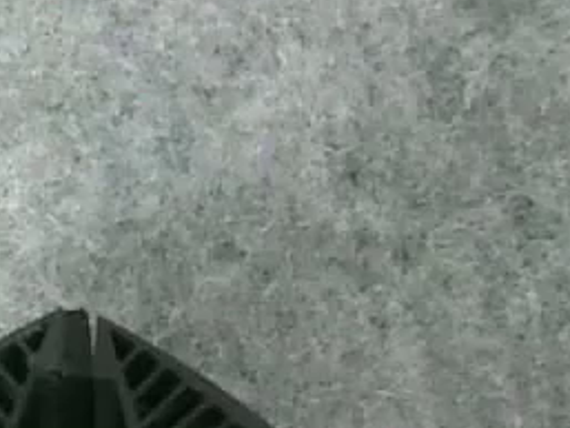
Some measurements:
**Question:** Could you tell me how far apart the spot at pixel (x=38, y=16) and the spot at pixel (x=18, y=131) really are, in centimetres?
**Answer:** 1.6

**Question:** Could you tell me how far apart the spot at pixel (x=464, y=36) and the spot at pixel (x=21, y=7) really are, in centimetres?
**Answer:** 6.0

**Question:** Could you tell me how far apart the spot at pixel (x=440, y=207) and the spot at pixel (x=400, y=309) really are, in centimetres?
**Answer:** 1.4

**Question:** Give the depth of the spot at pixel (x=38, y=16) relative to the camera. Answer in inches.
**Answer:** 5.3

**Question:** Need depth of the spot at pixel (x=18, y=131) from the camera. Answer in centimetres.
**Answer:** 13.2

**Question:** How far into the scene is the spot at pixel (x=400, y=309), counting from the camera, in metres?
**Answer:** 0.134

